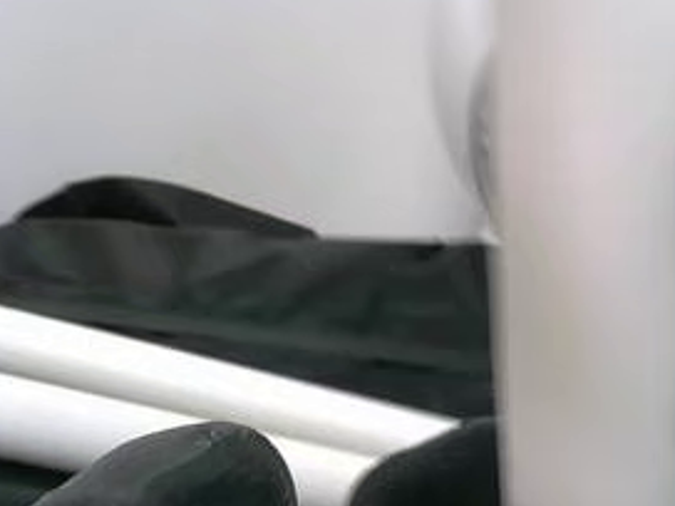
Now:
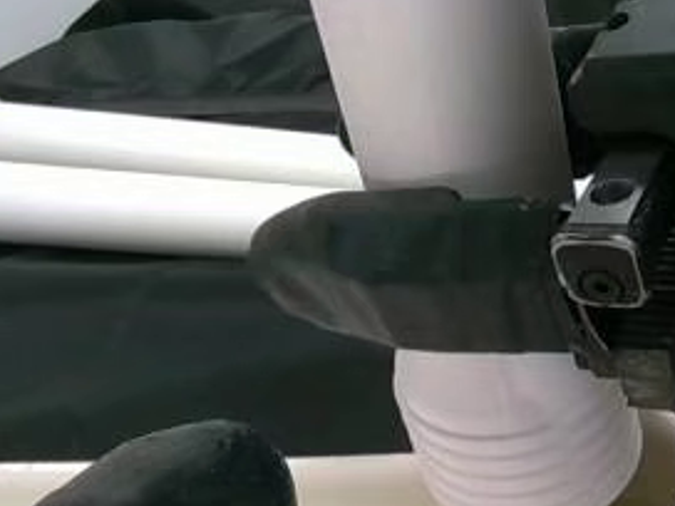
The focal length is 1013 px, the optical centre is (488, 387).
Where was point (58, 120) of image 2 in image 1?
[27, 327]
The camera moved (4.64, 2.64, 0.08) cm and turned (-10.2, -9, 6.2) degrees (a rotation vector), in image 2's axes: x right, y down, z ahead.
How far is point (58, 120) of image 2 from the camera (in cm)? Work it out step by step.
In image 1: (27, 327)
Lens distortion: small
Without the rotation = (27, 327) rotated by (10.2, 9, -6.2) degrees = (187, 192)
Parallax in x = 187 − 58 = 129 px
Pixels from centre = 187 − 488 = -301 px
Depth = (focal length × move right − pixels from centre × move ahead) / parallax = (1013 × 4.64 − (-301) × 0.08) / 129 = (4700.32 − (-24.08)) / 129 = 4724.4 / 129 = 36.6 cm
